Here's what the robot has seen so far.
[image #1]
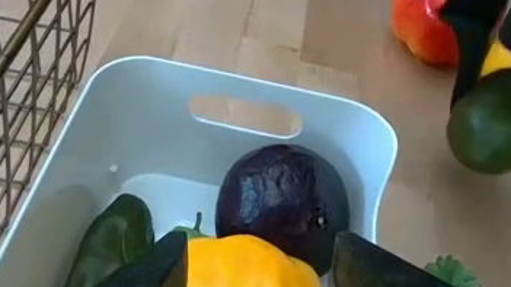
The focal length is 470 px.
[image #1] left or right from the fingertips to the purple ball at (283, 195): Right.
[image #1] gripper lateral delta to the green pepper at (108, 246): Left: 2.4 inches.
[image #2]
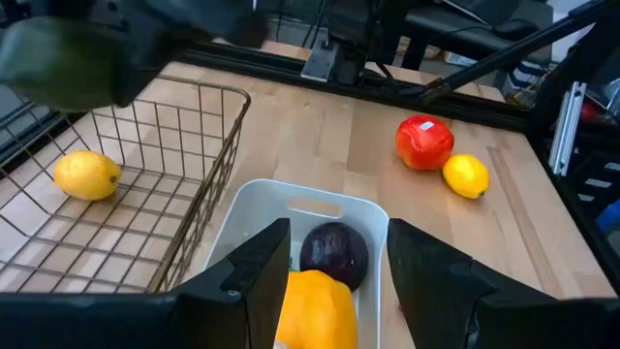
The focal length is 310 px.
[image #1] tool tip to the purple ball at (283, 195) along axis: 3.7 inches.
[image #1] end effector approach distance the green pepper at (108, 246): 3.6 inches.
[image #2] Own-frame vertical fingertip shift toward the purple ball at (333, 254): Down.
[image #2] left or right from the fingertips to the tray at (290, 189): Left.
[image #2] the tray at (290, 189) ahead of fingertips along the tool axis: 7.0 inches.
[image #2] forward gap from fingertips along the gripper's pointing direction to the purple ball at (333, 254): 5.3 inches.
